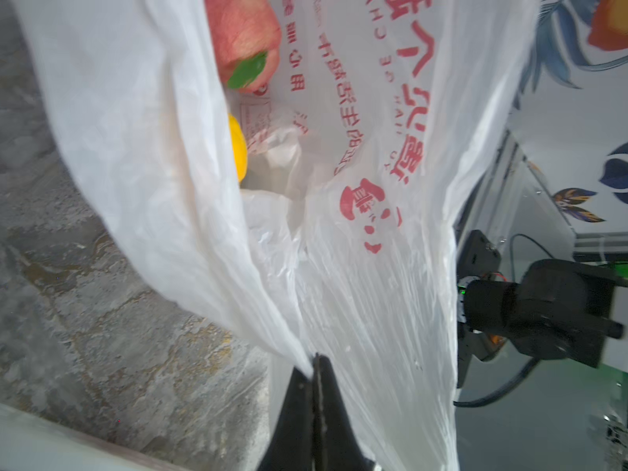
**how far is the peach at (243, 36) from pixel (487, 435) in real life
Options: 107.9 centimetres | 50.4 centimetres | 230.8 centimetres**
50.4 centimetres

**please estimate depth for pixel (41, 150)
Options: 43.9 centimetres | 18.9 centimetres | 28.8 centimetres**
18.9 centimetres

**Which sits in front relative to the camera, the peach at (243, 36) or pixel (487, 435)?
Options: the peach at (243, 36) | pixel (487, 435)**
the peach at (243, 36)

**What distance is pixel (89, 317) from the camera at?
Options: 9.6 centimetres | 84.5 centimetres | 40.8 centimetres | 19.8 centimetres**
19.8 centimetres

